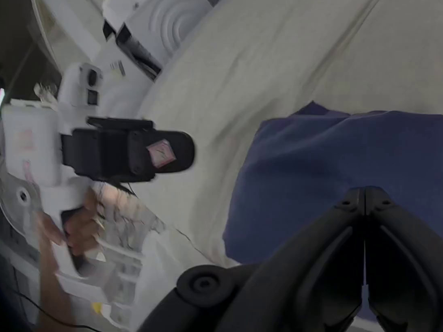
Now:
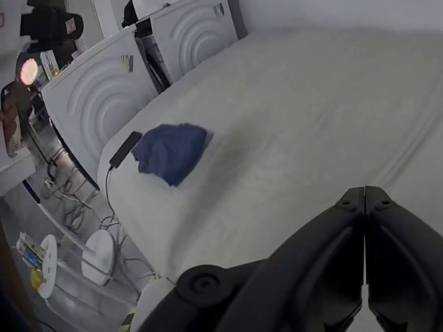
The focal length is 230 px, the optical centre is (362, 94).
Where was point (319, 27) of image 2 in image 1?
out of view
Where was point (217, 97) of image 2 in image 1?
[196, 56]
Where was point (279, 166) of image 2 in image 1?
[243, 78]
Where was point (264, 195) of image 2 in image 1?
[231, 107]
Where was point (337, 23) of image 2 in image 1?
out of view
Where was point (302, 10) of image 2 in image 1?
out of view
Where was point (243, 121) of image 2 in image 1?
[216, 60]
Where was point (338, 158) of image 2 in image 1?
[293, 47]
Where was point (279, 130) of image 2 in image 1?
[244, 51]
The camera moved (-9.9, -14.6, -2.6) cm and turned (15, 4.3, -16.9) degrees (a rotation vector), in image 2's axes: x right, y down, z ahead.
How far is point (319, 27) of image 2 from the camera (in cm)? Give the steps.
Same point in image 1: out of view, so can't triangulate
Estimated depth ≈ 128.4 cm
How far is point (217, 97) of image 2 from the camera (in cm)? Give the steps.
Same point in image 1: (196, 56)
Lens distortion: too large to triangulate
Estimated depth ≈ 69.0 cm
